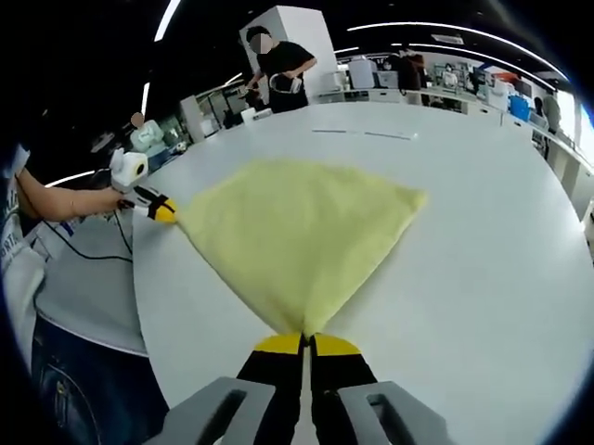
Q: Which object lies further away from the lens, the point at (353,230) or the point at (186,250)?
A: The point at (186,250) is deeper.
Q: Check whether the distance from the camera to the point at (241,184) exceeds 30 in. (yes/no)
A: No
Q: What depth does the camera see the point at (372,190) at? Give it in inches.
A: About 8.5 in.
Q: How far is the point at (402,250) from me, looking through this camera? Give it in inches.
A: About 6.1 in from the camera.
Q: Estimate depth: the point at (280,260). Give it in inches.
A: Estimated at 6.9 in.
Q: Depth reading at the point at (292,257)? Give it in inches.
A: The depth is 6.9 in.
